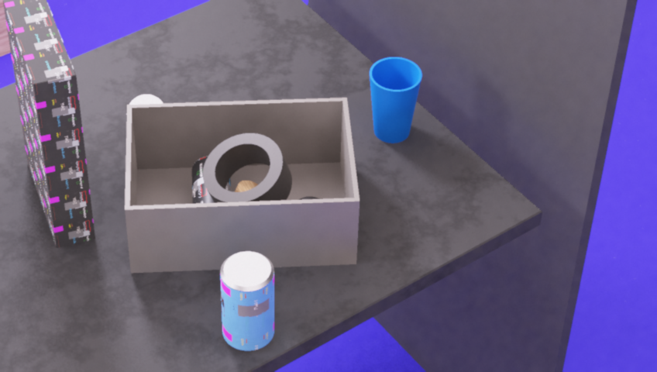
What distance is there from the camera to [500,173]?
2407 millimetres

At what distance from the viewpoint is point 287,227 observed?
2.07 m

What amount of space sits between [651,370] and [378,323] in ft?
1.67

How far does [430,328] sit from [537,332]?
0.34 metres

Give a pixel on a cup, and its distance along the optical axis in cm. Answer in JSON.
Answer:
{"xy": [393, 97], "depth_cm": 222.1}

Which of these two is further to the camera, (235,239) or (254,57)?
(254,57)

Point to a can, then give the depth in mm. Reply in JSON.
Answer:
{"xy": [247, 301], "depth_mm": 1944}

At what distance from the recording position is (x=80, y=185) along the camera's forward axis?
2071mm

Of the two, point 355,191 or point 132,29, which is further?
point 132,29

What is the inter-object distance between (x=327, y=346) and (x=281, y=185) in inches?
35.84

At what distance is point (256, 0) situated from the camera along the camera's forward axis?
2.52 metres

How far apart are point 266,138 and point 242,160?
0.06 m

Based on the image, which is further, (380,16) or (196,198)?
(380,16)

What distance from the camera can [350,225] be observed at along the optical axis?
2.07 metres

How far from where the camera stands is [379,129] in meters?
2.29

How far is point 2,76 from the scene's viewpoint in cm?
344.8

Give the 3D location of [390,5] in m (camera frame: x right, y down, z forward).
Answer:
(0.097, -0.280, 2.470)

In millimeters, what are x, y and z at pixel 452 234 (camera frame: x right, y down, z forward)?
(169, 66, 2170)

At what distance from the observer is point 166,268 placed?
2.10m
